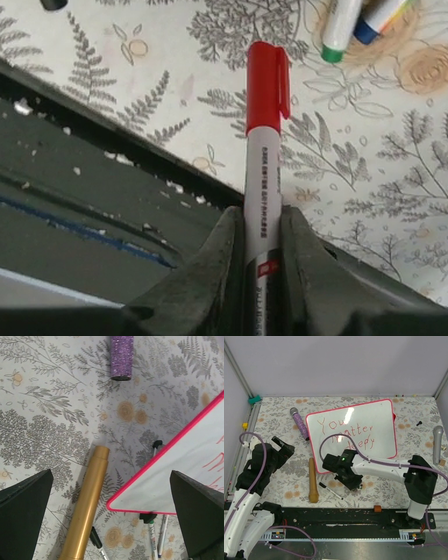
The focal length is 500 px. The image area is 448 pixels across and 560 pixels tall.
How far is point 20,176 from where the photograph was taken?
9.84 inches

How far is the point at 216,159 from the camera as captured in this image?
0.824 feet

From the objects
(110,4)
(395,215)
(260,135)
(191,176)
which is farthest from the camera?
(395,215)

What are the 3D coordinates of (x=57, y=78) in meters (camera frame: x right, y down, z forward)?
(-0.067, -0.036, 0.208)

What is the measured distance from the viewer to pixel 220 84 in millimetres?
215

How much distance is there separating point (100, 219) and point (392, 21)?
182mm

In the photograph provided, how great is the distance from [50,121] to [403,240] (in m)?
0.227

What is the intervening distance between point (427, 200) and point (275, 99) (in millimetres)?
174

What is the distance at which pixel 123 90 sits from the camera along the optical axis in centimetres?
21.4

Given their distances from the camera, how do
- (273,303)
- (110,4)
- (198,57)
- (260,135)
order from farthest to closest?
(198,57) → (110,4) → (260,135) → (273,303)

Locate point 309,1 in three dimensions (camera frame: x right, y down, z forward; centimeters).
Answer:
(3.3, -6.3, 18.7)

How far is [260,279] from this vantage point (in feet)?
0.380

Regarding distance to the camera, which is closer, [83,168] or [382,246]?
[83,168]

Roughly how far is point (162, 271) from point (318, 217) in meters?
0.212

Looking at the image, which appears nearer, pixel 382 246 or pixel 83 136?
pixel 83 136

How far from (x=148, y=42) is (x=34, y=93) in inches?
2.14

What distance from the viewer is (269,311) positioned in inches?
4.29

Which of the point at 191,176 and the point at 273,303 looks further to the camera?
the point at 191,176

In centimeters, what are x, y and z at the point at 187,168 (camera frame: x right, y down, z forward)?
(-1.8, 0.0, 25.6)

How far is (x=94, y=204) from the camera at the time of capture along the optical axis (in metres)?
0.271

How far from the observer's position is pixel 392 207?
295mm

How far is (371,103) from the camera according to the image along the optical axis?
22.9cm

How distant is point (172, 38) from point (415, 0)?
0.313ft
